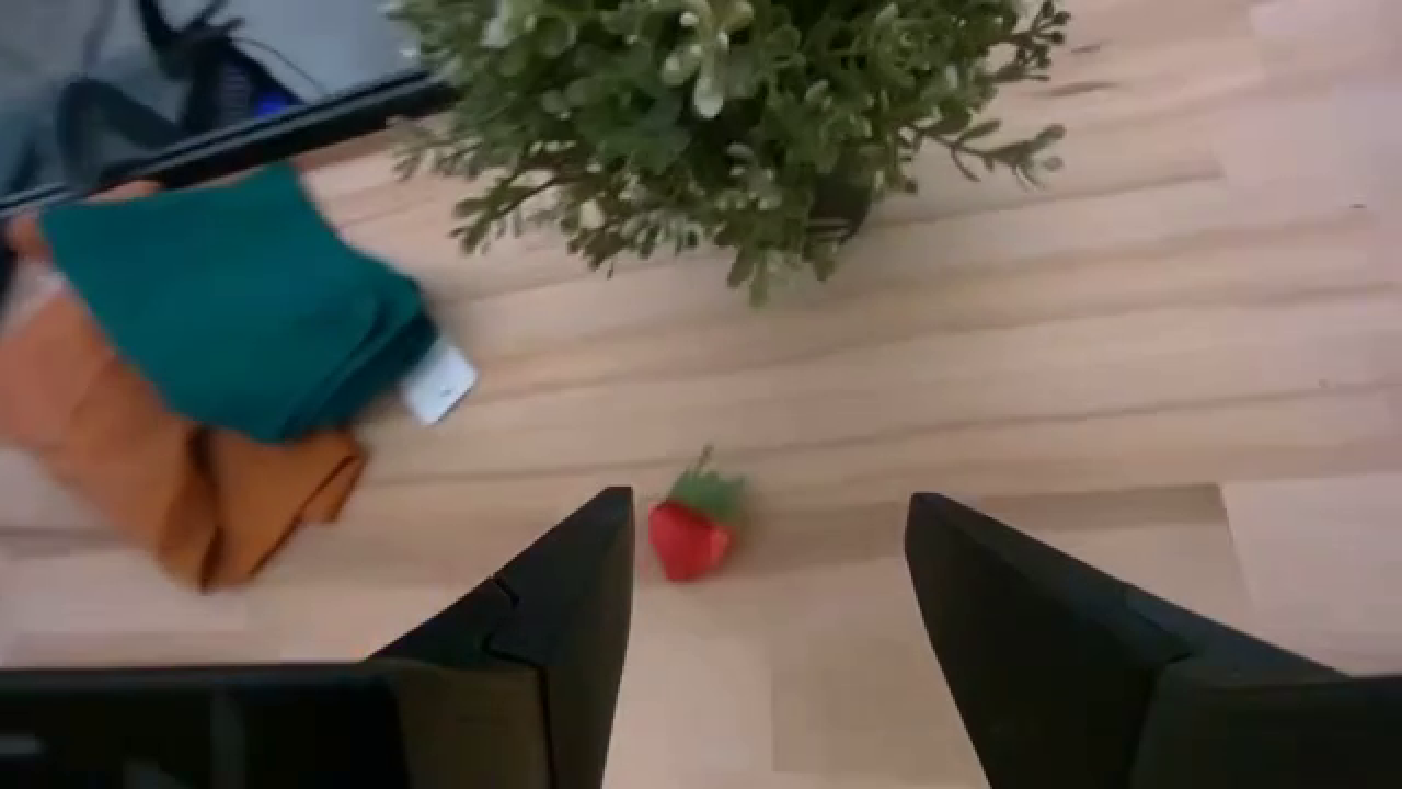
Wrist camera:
If this photo were printed on thin paper and held up to a light, would the white tag located at x=441, y=380 look to the left or right of the red toy strawberry located at x=688, y=518 when seen from the back?
Answer:
right
To crop this photo so the white tag located at x=441, y=380 is cut out but the red toy strawberry located at x=688, y=518 stays in, which side should be trimmed: right or left?
Answer:
left
